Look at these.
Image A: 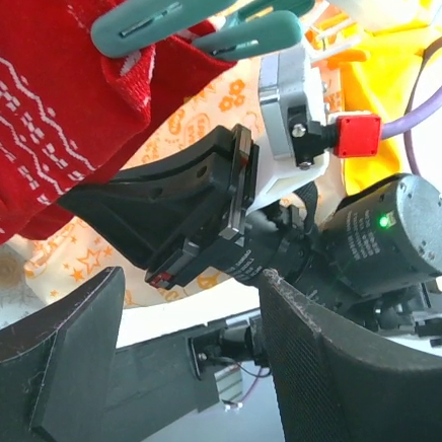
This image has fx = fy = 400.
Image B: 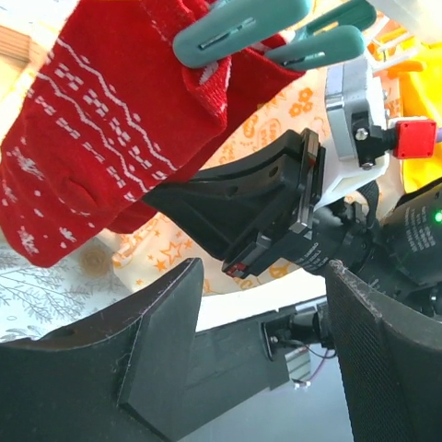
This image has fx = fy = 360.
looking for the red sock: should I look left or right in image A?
left
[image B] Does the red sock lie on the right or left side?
left
